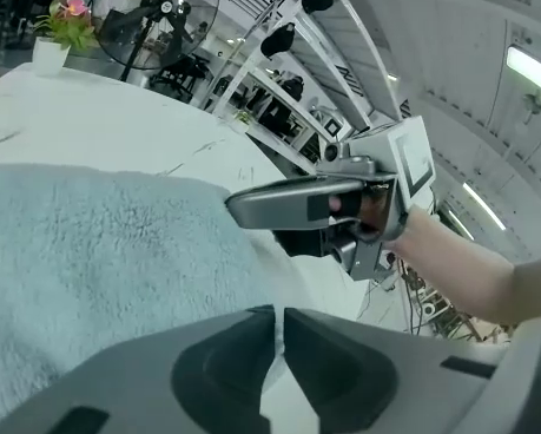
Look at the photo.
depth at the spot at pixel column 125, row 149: 19 centimetres
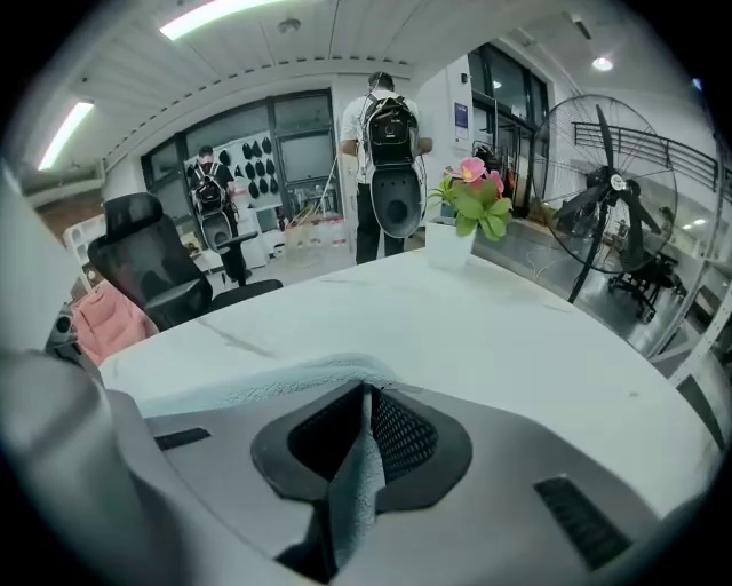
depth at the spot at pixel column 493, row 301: 18 centimetres
